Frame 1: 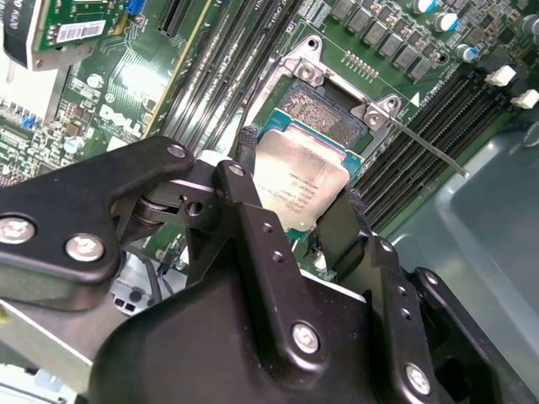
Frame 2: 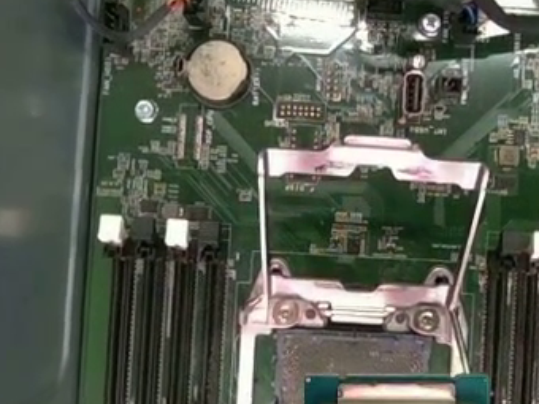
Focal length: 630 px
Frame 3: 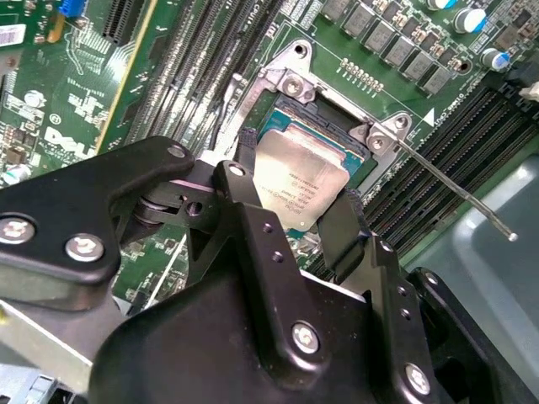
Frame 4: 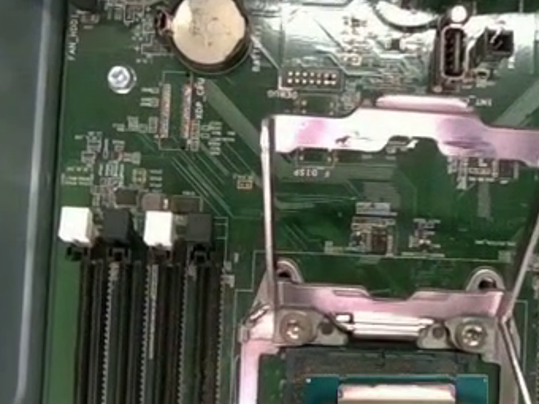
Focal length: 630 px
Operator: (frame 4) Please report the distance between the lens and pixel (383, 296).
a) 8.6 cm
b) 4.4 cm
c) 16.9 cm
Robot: c) 16.9 cm
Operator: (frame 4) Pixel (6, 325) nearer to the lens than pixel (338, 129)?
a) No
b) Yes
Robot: a) No
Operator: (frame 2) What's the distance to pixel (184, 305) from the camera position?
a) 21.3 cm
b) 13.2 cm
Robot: a) 21.3 cm
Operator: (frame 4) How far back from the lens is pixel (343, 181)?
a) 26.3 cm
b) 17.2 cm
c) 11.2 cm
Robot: b) 17.2 cm
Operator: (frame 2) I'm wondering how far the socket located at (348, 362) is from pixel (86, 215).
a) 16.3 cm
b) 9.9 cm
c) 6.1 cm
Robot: b) 9.9 cm
